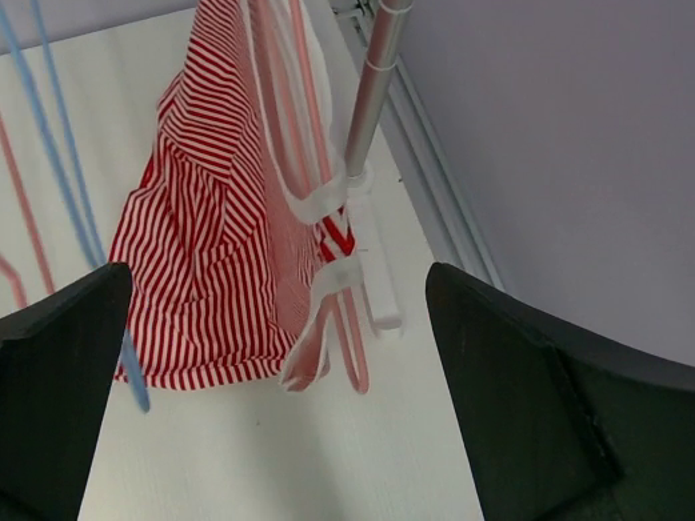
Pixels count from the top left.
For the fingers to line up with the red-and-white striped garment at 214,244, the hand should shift 7.3 cm left.
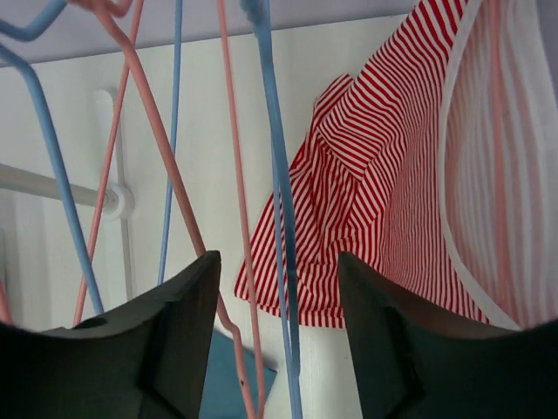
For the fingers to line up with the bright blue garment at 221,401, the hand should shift 8.5 cm left.
